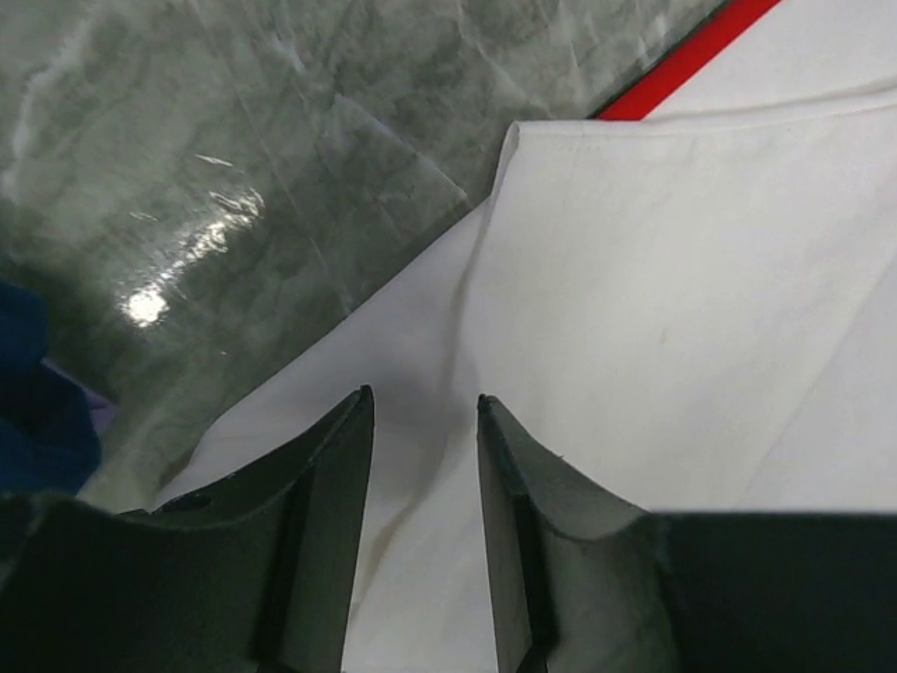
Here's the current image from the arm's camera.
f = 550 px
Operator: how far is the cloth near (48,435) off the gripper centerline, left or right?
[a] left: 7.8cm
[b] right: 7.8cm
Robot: [a] left: 7.8cm
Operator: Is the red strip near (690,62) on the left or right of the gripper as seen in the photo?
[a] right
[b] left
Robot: [a] right
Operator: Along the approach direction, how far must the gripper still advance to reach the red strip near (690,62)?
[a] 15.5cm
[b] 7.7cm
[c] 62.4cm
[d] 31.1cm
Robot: [b] 7.7cm
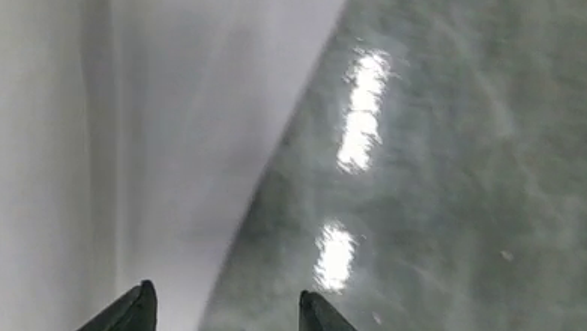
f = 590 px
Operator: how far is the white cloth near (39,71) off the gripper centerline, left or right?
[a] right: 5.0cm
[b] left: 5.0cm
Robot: [b] left: 5.0cm
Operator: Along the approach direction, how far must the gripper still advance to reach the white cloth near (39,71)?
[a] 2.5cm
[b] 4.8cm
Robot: [b] 4.8cm
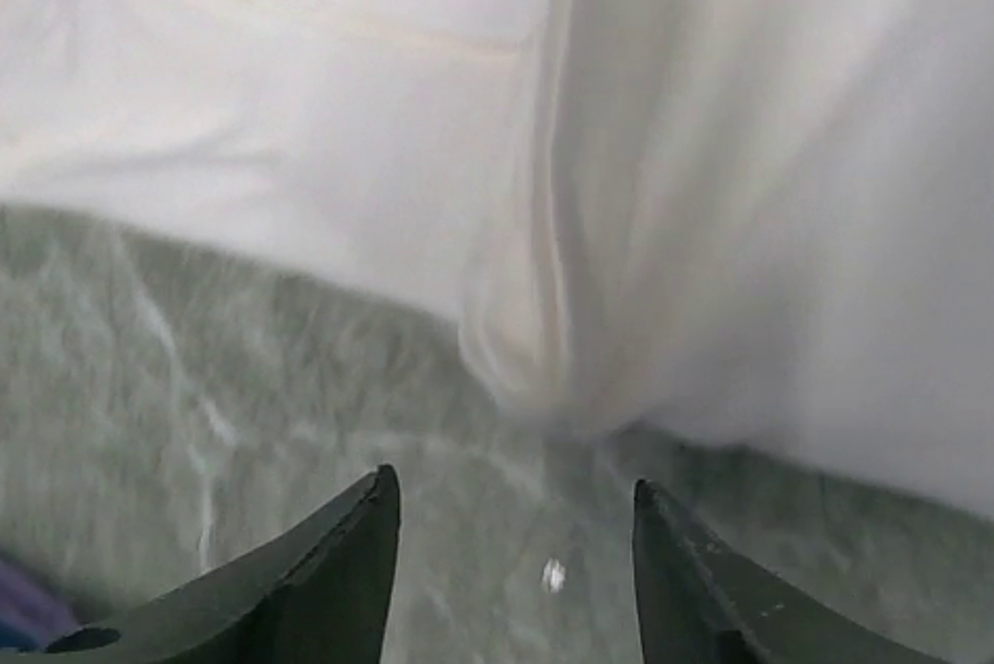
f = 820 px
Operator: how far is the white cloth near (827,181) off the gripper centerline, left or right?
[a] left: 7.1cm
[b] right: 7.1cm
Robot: [b] right: 7.1cm
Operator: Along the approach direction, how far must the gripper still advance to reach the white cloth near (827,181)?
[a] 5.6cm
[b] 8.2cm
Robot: [b] 8.2cm
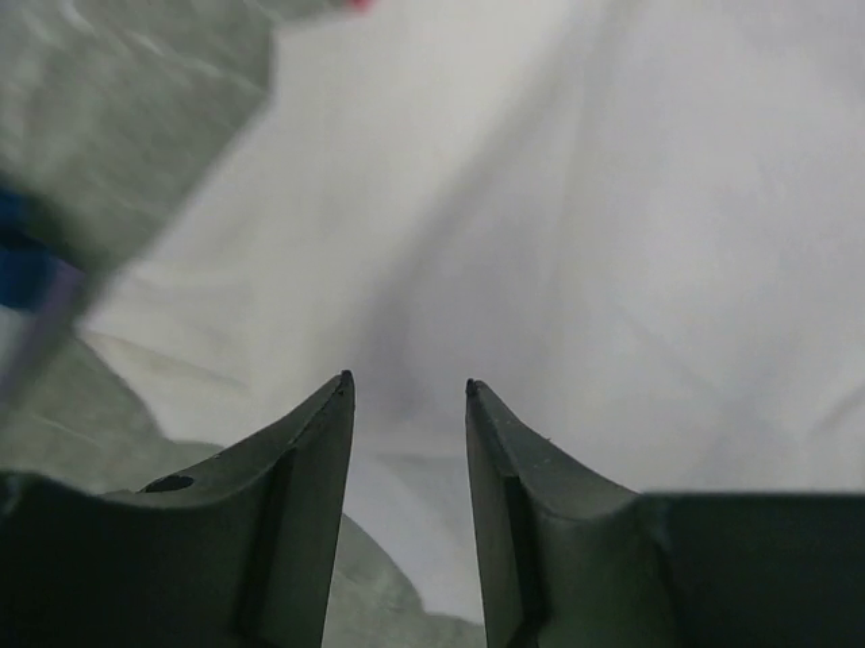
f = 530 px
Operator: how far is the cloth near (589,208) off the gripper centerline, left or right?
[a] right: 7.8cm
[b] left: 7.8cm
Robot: [a] right: 7.8cm
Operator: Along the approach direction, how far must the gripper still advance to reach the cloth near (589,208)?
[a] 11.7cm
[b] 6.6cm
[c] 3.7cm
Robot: [a] 11.7cm
